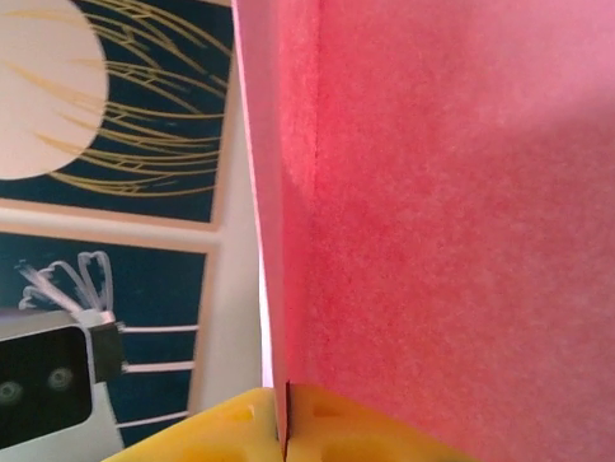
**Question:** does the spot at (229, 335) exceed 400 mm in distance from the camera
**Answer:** yes

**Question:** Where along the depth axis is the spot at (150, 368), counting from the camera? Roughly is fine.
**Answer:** 696 mm

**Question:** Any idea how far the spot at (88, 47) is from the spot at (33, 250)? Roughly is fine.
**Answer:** 280 mm

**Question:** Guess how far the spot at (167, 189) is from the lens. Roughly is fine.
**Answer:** 689 mm

